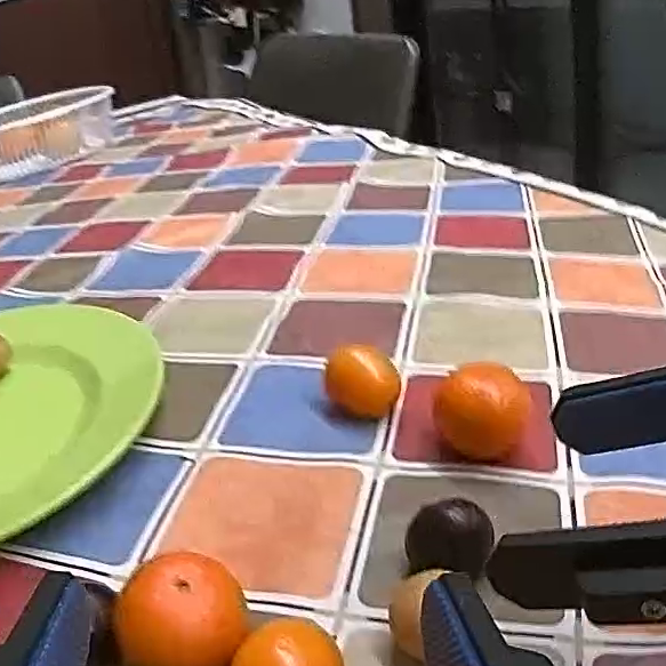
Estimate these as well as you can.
Operator: Based on the photo, is the smaller orange seen at (360,379) too wide to grip with fingers that open to 7 cm? Answer yes or no.
Robot: No.
Operator: Along the camera's axes, how far is it from the smaller orange seen at (360,379) to the dark fruit seen at (448,535) in each of left/right, up/down and forward/back? (Unit: cm)
Robot: 1.7 cm right; 5.2 cm down; 7.9 cm back.
